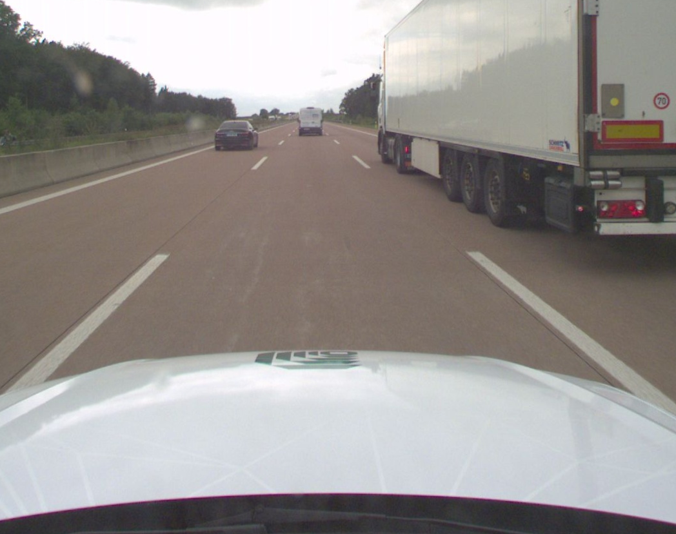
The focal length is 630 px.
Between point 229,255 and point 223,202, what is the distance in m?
4.52

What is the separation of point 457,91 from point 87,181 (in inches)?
390

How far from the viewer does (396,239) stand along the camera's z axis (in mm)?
8001

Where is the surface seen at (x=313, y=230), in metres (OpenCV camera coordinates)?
(-0.34, -0.49, 8.62)

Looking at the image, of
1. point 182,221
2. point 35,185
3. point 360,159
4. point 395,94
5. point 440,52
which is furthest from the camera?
point 360,159

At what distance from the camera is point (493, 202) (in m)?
9.08

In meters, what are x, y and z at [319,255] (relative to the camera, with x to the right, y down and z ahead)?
(-0.21, -0.13, 7.09)

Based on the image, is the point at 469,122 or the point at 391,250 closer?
the point at 391,250

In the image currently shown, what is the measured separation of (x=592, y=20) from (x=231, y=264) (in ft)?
13.8

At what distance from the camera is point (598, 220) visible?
5.64 meters

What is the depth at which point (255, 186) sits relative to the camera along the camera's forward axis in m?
14.1

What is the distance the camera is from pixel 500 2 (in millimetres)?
7578

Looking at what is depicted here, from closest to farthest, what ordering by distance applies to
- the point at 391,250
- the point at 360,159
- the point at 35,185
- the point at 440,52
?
the point at 391,250 < the point at 440,52 < the point at 35,185 < the point at 360,159

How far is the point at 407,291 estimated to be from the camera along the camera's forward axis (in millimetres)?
5625

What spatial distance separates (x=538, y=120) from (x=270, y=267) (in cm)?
325

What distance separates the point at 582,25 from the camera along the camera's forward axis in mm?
5497

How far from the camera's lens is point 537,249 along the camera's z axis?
7.35m

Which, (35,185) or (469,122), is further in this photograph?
(35,185)

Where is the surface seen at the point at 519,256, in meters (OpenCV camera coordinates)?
(1.95, -0.14, 7.08)

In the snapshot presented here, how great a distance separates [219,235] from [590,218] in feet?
15.8

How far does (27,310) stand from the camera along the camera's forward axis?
513cm

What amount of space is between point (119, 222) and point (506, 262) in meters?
5.60

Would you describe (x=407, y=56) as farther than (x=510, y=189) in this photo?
Yes
